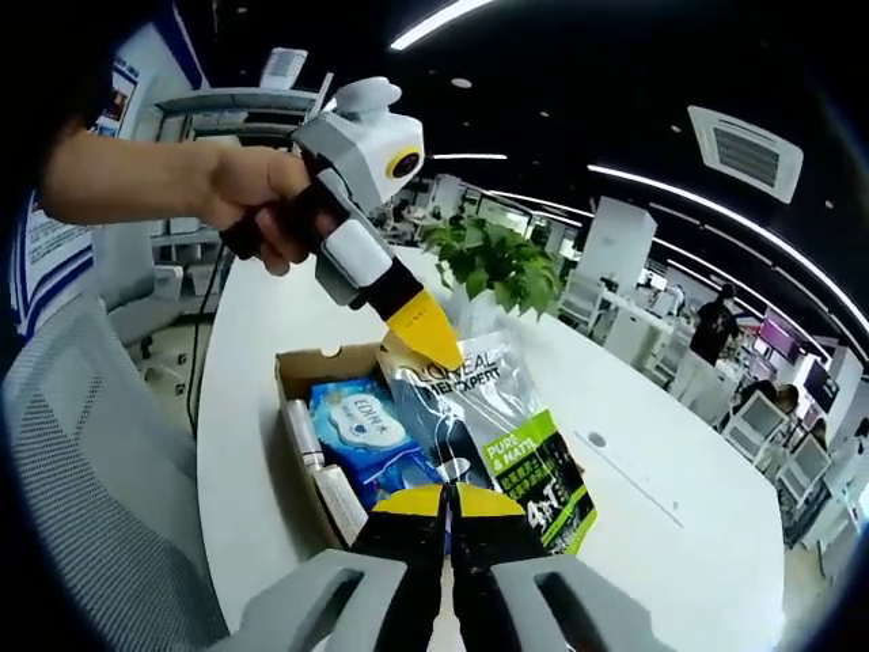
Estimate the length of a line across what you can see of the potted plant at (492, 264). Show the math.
Physical size: about 24.3 cm
Opposite edges: (477, 217), (508, 312)
Size in pixels = sqrt((508 - 477)^2 + (312 - 217)^2) = 100 px
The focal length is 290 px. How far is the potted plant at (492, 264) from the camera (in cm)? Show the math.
Depth = focal length * physical size / size in pixels = 290 * 24.3 / 100 = 70.5 cm
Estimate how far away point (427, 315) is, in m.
0.14
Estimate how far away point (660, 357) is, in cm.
241.3
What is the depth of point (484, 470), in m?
0.13
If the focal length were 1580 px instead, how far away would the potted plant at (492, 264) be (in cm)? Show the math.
Depth = focal length * physical size / size in pixels = 1580 * 24.3 / 100 = 383.9 cm
